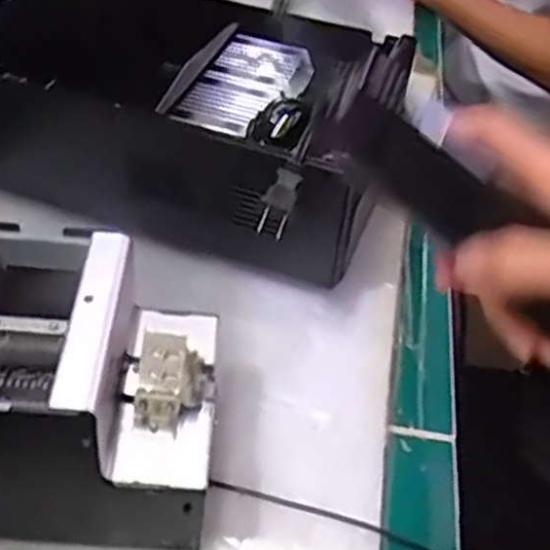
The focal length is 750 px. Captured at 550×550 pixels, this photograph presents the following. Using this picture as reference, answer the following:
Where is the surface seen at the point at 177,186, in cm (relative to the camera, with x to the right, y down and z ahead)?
(-7.3, -6.7, 56.2)

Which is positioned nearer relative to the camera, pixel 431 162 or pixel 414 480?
pixel 431 162

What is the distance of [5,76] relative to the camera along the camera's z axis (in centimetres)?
55.6

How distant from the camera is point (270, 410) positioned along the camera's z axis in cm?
52.7

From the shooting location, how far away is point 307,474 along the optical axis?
1.620ft

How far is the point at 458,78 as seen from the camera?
1.164 m

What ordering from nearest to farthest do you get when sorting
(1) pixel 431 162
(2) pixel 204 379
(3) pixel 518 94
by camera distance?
(1) pixel 431 162
(2) pixel 204 379
(3) pixel 518 94

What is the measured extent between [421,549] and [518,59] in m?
0.686

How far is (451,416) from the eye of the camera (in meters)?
0.538

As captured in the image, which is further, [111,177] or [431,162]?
[111,177]

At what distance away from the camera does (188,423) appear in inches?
17.15

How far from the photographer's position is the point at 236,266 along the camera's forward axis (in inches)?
23.65

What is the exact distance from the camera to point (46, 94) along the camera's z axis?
1.814ft

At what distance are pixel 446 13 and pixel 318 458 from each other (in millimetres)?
660

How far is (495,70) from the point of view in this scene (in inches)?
43.86

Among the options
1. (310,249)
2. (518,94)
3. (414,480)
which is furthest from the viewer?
(518,94)

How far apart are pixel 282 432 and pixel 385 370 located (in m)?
0.094

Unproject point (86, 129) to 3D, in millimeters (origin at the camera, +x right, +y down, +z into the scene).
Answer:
(-143, -110, 561)

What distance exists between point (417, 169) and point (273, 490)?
0.264 m

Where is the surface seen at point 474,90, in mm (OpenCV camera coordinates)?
(303, -281, 1155)

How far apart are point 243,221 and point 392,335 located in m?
0.143

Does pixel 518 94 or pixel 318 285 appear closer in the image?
pixel 318 285
